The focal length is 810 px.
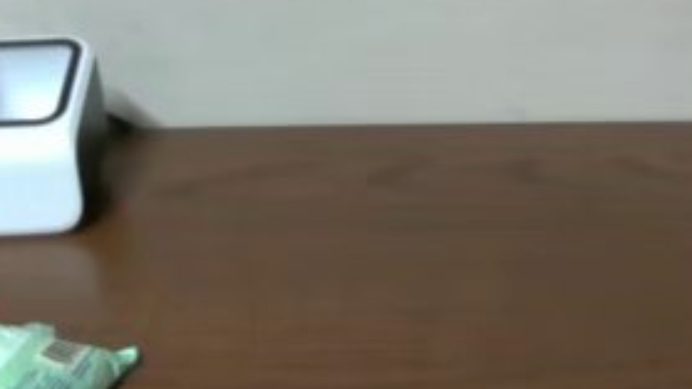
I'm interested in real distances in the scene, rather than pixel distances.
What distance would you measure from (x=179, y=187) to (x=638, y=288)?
29.3 centimetres

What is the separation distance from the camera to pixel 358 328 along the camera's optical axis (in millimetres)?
390

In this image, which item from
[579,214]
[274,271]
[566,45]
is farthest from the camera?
[566,45]

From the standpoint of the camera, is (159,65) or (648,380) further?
(159,65)

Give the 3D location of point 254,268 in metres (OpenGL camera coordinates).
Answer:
(-0.050, -0.041, -0.443)

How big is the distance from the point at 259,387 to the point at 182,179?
0.733 feet

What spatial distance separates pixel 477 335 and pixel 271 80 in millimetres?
293

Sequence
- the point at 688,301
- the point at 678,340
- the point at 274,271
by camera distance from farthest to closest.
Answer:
the point at 274,271
the point at 688,301
the point at 678,340

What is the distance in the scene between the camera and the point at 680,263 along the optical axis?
43.1 cm

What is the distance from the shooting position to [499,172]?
0.535m

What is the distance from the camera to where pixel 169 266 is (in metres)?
0.449

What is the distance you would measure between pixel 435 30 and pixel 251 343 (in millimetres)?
292

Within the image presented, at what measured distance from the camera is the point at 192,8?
1.907ft

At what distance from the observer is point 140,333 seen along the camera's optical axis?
0.396 m

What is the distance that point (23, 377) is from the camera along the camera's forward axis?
313 millimetres

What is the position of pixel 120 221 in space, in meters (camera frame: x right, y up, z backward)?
(-0.138, -0.017, -0.495)

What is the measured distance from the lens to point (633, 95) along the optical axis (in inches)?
23.46

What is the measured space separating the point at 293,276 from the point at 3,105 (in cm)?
20.7

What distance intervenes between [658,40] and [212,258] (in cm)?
35.4

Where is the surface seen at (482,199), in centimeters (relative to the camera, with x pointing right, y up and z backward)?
(8.6, -0.4, -50.4)

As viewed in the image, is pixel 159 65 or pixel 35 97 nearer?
pixel 35 97

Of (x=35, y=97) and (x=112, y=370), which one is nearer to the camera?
(x=112, y=370)

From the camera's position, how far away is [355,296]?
417mm
